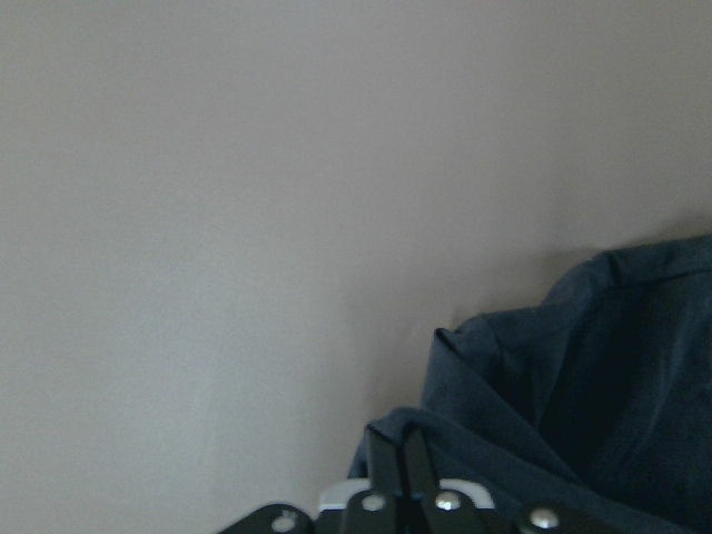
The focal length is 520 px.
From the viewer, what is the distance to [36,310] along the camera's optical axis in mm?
237

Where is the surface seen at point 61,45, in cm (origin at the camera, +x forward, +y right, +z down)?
(26.5, -15.2, -11.6)

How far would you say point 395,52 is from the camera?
266 millimetres

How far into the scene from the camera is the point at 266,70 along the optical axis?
26.3 cm

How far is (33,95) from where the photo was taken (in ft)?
0.85

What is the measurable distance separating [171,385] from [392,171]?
0.14 m

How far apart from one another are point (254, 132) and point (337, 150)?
1.68 inches

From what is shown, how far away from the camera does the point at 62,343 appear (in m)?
0.23

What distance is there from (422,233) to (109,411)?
0.534 ft

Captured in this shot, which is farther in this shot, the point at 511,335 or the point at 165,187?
the point at 165,187

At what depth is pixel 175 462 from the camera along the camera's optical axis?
0.737 ft

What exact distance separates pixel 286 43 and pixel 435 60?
77 mm

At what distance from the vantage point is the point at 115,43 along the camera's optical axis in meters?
0.27

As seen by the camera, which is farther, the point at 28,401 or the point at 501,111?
the point at 501,111

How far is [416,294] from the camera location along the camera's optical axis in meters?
0.24

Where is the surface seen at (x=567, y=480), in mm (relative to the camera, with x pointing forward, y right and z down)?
(167, 68, 68)

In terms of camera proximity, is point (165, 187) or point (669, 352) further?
point (165, 187)

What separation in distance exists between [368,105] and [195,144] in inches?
3.48

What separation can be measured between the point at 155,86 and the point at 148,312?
115 millimetres

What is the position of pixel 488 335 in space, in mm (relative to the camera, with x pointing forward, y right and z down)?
(213, 55, 27)

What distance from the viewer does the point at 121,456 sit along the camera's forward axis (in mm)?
225
